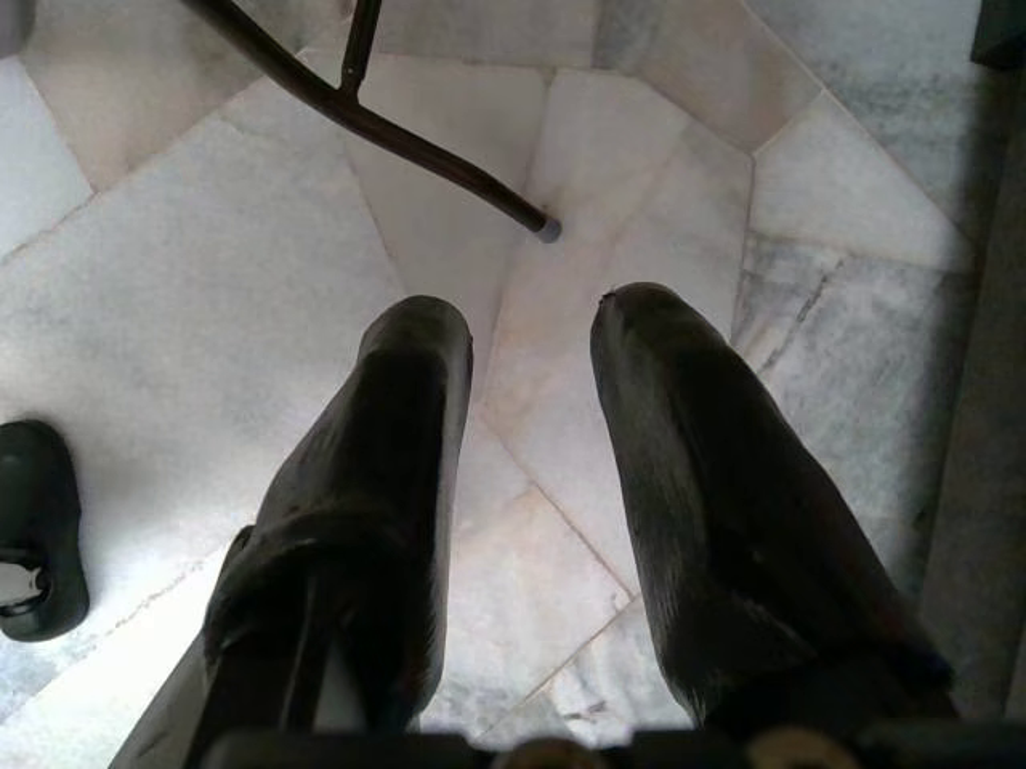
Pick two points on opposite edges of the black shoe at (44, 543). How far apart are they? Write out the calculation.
True span: about 19.2 cm
Edge pixels: (44, 423), (44, 640)
Span in pixels = 640 - 423 = 217 px
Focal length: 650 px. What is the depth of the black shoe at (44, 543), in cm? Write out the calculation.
Distance from the camera = focal length * true span / span in pixels = 650 * 19.2 / 217 = 57.5 cm
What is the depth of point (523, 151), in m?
0.65
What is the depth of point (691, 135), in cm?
67.1
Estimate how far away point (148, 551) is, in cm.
60.3
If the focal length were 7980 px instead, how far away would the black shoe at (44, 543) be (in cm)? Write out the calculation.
Distance from the camera = focal length * true span / span in pixels = 7980 * 19.2 / 217 = 706.1 cm
